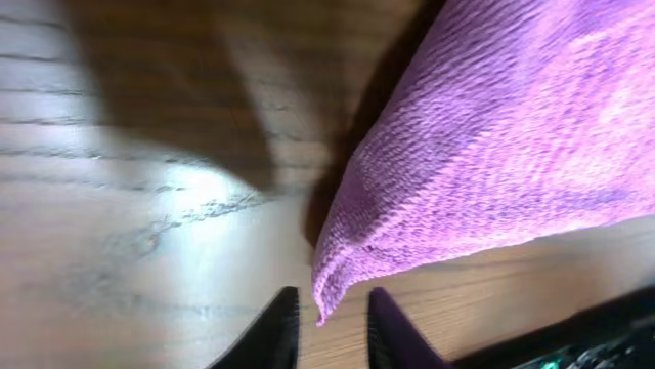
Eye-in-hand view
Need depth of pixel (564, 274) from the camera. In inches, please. 9.8 inches
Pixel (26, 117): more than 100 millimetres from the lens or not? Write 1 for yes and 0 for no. 0
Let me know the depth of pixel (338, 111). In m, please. 0.099 metres
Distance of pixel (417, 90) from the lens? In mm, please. 91 millimetres
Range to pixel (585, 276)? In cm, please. 26.8 centimetres
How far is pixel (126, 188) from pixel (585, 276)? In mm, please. 327 millimetres
